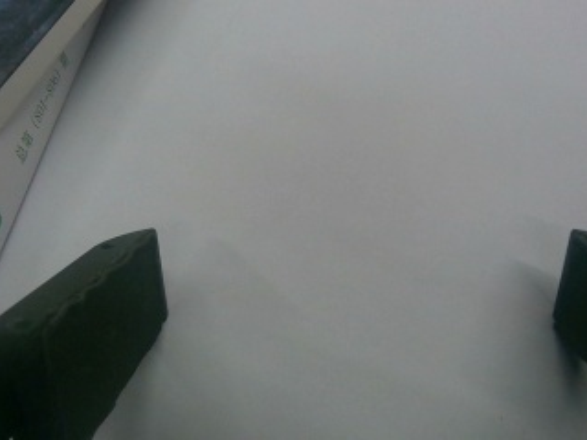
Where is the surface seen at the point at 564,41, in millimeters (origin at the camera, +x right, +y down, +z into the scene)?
(94, -62, 131)

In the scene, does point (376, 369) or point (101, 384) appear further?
point (376, 369)

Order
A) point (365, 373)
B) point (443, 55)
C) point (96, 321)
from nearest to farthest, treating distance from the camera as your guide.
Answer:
point (96, 321)
point (365, 373)
point (443, 55)

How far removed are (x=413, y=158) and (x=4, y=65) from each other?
0.108 metres

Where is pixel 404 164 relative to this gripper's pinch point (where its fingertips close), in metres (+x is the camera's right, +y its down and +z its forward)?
(0.015, -0.022, 0.001)

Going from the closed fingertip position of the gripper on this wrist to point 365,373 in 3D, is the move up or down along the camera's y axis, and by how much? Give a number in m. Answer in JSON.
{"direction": "down", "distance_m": 0.028}

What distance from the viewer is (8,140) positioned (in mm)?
107

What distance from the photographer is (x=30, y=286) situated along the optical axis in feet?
0.321

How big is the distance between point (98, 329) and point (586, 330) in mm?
86

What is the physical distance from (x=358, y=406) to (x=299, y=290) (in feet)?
0.096

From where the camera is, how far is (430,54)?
13.2cm

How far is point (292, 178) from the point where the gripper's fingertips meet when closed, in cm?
2.5

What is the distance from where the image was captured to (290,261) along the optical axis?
0.334ft

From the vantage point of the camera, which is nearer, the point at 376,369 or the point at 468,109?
the point at 376,369

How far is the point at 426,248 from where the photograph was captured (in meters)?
0.101

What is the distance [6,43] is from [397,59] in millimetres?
110

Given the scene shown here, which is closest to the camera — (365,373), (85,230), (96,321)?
(96,321)

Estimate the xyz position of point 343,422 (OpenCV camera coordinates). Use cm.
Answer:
(1.1, 4.3, 8.5)

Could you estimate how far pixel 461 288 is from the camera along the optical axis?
9.6cm

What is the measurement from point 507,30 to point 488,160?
2.30 inches

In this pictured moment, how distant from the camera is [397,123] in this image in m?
0.119

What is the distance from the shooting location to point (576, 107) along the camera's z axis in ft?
0.387

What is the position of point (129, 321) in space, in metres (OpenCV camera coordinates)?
(-0.029, 0.018, 0.074)

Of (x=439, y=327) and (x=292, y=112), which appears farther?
(x=292, y=112)

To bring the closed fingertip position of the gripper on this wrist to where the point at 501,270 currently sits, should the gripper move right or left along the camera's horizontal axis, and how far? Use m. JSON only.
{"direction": "right", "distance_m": 0.035}

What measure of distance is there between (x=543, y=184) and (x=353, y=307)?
65 millimetres

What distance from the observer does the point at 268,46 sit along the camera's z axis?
0.137 m
